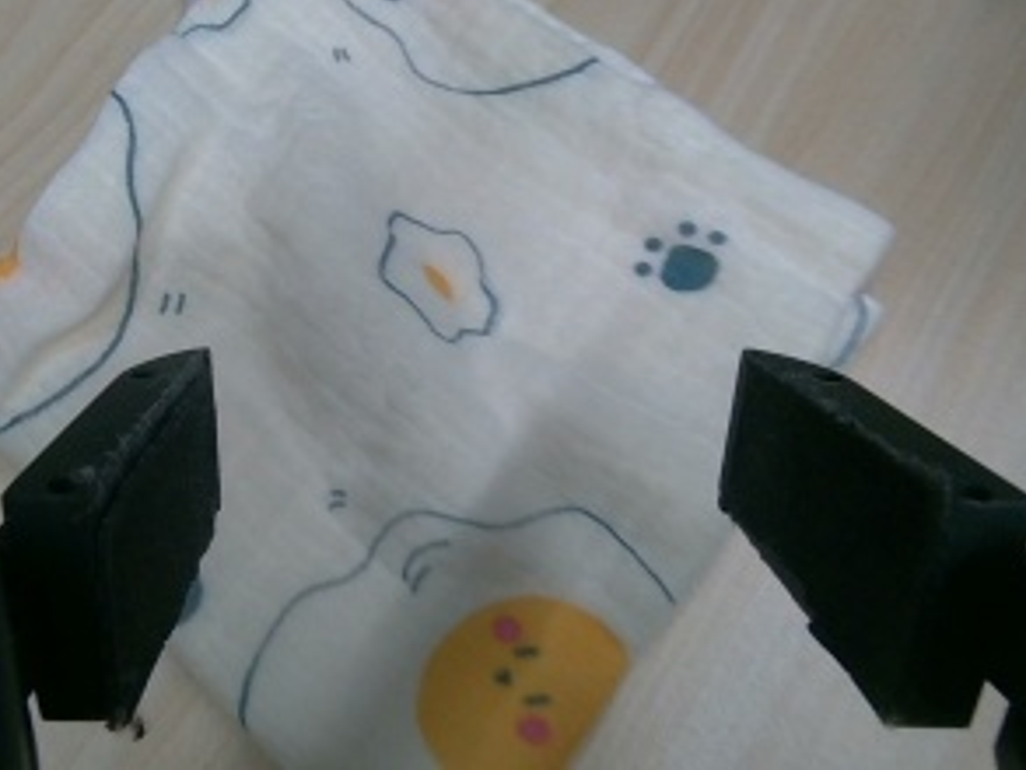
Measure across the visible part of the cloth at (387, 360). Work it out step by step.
Actual size ≈ 16.2 cm
Edge pixels: (78, 151), (699, 571)
Size in pixels = √((699 - 78)² + (571 - 151)²) = 750 px
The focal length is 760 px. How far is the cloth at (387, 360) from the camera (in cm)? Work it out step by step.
Depth = focal length · actual size / size in pixels = 760 · 16.2 / 750 = 16.4 cm
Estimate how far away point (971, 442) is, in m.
0.152
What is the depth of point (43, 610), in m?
0.067
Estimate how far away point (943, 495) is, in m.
0.066
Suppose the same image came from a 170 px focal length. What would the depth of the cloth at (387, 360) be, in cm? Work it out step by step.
Depth = focal length · actual size / size in pixels = 170 · 16.2 / 750 = 3.7 cm
